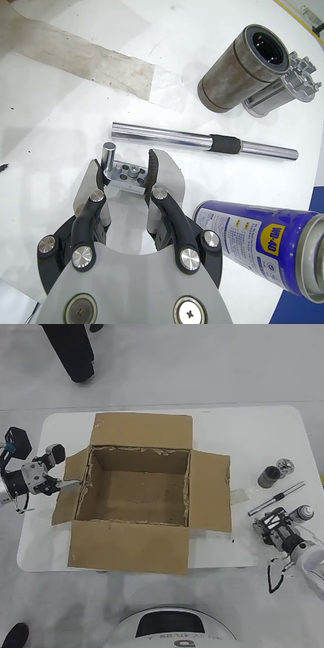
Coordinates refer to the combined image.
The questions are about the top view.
Seen from the camera, the steel sleeve located at x=239, y=80 lies further off than the blue spray can located at x=261, y=242 by about 4 centimeters.
The depth at the chrome rod located at x=174, y=140 is 15 centimeters.
The distance from the camera to the upright pin located at x=107, y=158 comes out to 10 centimeters.
As far as I can tell, the point at x=45, y=41 is 13 centimeters from the camera.
Of the point at x=105, y=6 and the small drilled metal block located at x=126, y=184, the lower depth value goes to the small drilled metal block located at x=126, y=184.
The estimated depth of the point at x=95, y=70 from the camera is 14 centimeters.
The estimated depth of the point at x=29, y=146 from the camera is 12 centimeters.
